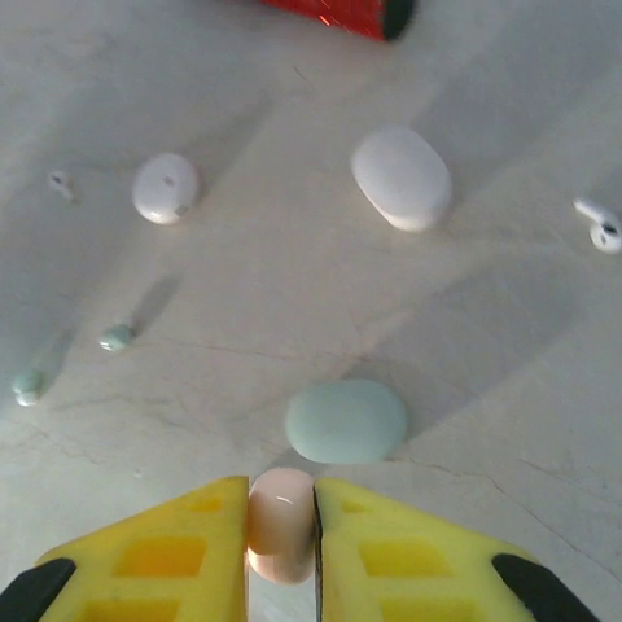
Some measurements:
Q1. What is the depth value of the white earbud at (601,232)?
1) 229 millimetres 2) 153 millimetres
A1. 1

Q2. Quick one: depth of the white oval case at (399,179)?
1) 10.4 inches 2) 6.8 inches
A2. 1

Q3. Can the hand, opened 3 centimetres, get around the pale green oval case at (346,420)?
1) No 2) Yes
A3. 1

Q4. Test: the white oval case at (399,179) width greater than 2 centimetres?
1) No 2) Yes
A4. 2

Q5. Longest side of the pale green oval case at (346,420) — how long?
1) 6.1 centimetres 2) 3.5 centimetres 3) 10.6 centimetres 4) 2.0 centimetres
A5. 1

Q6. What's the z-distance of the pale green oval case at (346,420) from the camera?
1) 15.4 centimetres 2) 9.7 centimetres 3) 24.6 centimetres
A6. 3

